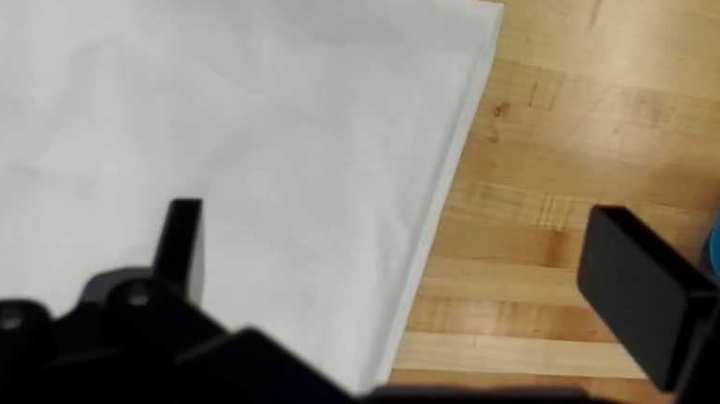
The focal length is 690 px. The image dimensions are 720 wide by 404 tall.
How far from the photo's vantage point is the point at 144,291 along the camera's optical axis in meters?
0.114

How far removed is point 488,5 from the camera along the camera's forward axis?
1.359ft

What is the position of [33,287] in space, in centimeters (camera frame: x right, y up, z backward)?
(-17.9, -4.7, -36.5)

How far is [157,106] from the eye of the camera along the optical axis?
36.6 cm

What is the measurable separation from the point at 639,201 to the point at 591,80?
0.103 m

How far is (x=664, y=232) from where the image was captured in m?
0.545

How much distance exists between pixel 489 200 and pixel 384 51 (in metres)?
0.132

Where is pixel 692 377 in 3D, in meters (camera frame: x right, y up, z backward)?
(0.043, -0.023, -0.100)

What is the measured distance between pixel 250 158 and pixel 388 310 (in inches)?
5.08

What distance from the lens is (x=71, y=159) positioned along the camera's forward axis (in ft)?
1.168

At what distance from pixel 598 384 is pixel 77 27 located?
45.4 centimetres

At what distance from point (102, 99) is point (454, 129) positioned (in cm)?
20.5

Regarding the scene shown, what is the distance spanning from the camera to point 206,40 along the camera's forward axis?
1.203ft

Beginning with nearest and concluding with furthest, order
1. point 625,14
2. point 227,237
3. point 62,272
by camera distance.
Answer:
point 62,272 → point 227,237 → point 625,14

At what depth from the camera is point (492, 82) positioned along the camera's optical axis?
0.448 meters

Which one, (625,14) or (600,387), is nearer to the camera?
(625,14)

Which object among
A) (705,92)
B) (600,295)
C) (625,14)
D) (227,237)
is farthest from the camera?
(705,92)

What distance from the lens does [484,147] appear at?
45.9 centimetres

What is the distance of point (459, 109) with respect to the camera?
1.384ft

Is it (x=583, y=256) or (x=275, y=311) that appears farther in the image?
(x=275, y=311)

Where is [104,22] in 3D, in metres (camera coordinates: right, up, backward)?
(-0.134, 0.094, -0.345)

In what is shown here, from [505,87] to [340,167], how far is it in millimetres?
124

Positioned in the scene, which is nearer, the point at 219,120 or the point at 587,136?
the point at 219,120
